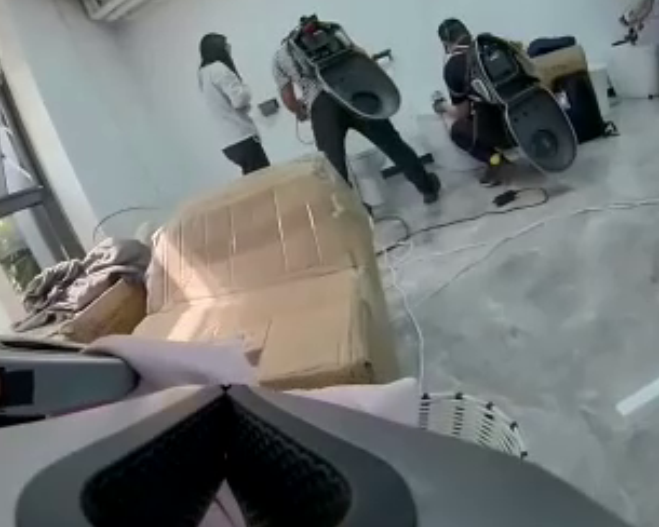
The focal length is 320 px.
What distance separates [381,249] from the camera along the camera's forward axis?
178.5cm

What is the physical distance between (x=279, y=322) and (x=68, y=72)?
2364 mm

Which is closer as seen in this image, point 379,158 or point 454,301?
point 454,301

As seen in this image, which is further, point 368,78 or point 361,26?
point 361,26

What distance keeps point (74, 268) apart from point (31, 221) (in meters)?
1.271

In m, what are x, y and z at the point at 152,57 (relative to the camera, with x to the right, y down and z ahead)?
(-1.559, -1.943, 2.370)

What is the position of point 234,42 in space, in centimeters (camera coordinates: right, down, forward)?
(-74.8, -197.2, 242.9)

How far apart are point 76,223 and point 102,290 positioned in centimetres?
122.4

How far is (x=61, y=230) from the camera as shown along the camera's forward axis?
1.603 m

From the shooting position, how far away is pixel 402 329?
1.166m

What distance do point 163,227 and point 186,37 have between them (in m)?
2.566

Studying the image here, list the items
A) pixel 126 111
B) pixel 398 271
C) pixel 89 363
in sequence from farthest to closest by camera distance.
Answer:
pixel 126 111 > pixel 398 271 > pixel 89 363

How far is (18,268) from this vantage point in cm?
139.6

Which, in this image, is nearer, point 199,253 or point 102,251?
point 199,253

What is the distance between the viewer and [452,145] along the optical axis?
238.6 centimetres

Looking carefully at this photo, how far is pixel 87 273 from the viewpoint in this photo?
86.6 centimetres

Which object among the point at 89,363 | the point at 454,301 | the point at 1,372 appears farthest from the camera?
the point at 454,301

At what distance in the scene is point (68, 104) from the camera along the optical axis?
58.89 inches

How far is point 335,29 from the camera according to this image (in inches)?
61.80

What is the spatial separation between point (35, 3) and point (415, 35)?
303.4 centimetres

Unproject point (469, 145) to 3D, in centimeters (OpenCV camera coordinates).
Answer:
(91.3, -71.4, 202.0)

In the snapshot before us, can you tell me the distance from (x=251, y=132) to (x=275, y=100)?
110.6cm

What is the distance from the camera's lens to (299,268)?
2.435 ft
